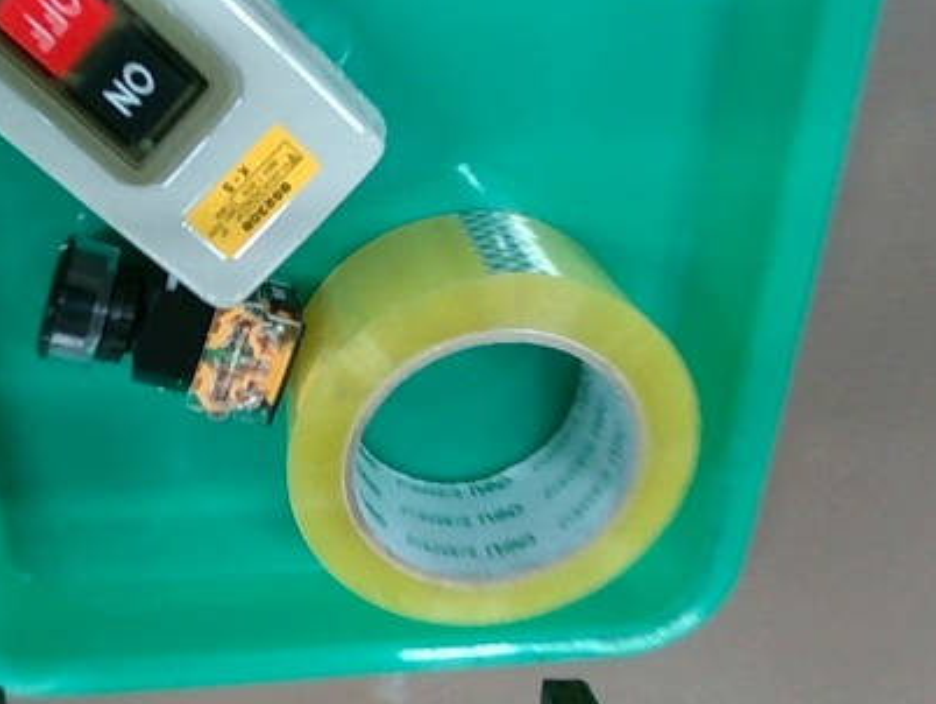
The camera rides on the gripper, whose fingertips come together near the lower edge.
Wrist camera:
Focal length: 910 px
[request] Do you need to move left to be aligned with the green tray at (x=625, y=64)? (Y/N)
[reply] N
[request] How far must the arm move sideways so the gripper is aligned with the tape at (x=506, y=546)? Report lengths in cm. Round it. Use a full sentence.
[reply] Compared with the fingertips, the tape at (x=506, y=546) sits off to the side by 6 centimeters right.
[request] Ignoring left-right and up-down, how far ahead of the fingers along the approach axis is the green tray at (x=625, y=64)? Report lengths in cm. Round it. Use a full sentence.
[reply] For the fingertips to be even with the green tray at (x=625, y=64), the arm must advance 9 centimeters.
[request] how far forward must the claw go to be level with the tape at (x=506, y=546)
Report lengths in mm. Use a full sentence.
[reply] The remaining forward travel before the fingers are even with the tape at (x=506, y=546) is 106 millimeters.
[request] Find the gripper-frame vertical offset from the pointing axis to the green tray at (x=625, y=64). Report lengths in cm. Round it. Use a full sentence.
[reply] In the gripper's frame, the vertical correction needed to align with the green tray at (x=625, y=64) is 13 centimeters up.
